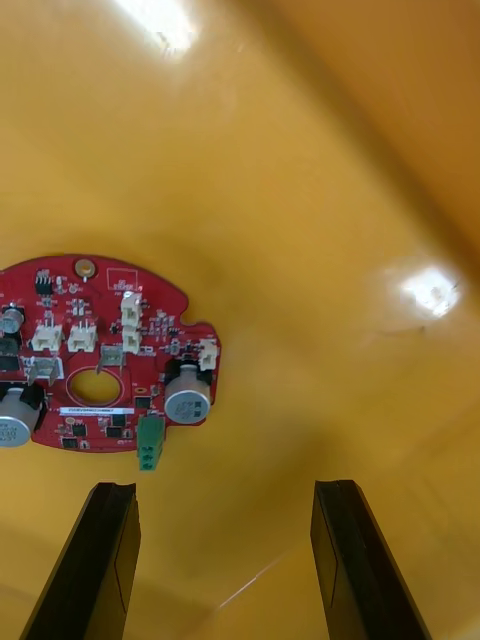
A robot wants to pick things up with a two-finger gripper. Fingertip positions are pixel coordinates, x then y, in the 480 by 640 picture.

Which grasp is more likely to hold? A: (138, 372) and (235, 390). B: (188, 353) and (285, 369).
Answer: A

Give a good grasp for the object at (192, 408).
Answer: [[146, 370], [230, 383]]

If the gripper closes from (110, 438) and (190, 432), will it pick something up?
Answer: Yes

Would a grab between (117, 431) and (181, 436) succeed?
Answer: Yes

